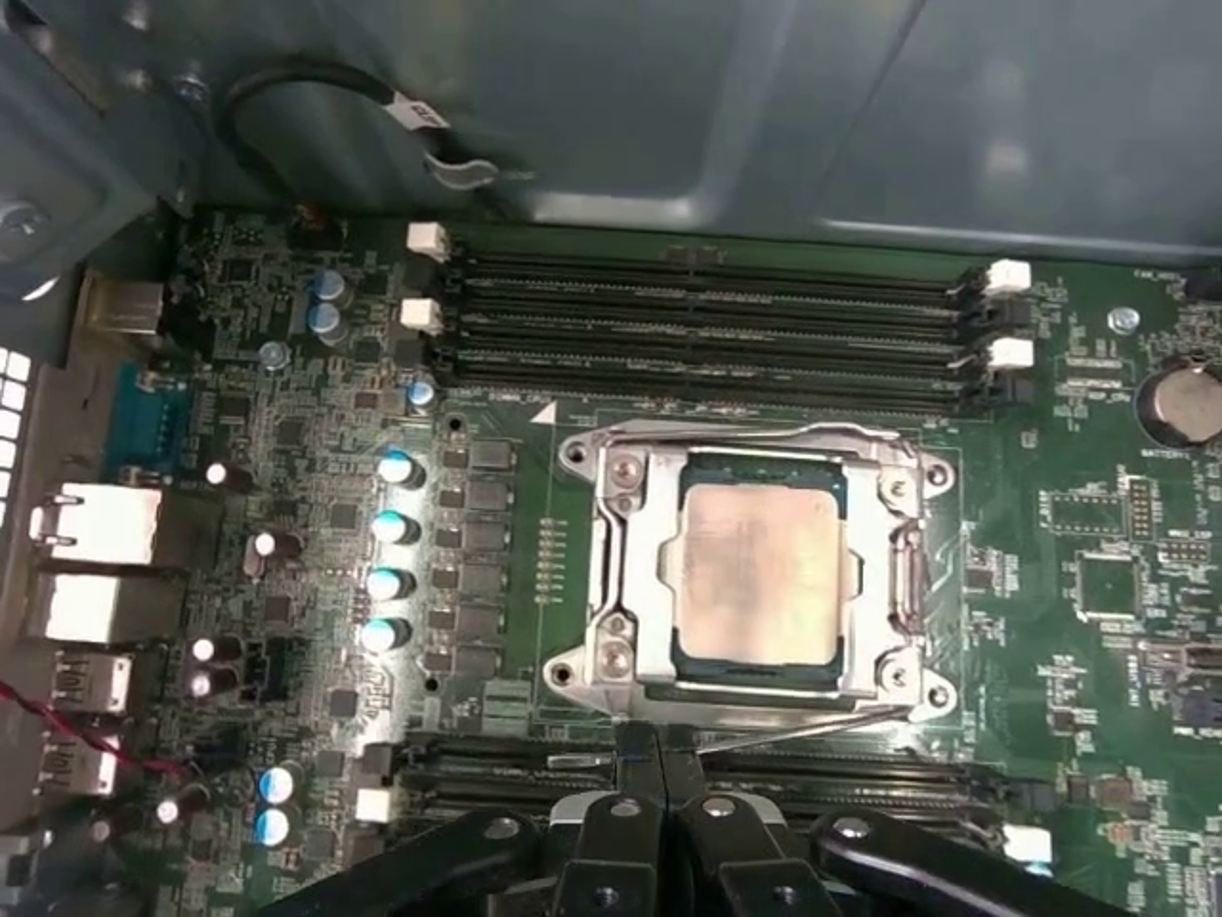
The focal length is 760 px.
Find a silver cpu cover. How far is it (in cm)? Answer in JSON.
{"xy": [757, 600], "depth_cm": 18.4}
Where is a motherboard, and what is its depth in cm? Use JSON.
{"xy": [545, 486], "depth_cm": 19.5}
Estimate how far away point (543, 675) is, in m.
0.19
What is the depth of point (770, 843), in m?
0.10
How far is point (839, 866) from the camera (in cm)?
10.2
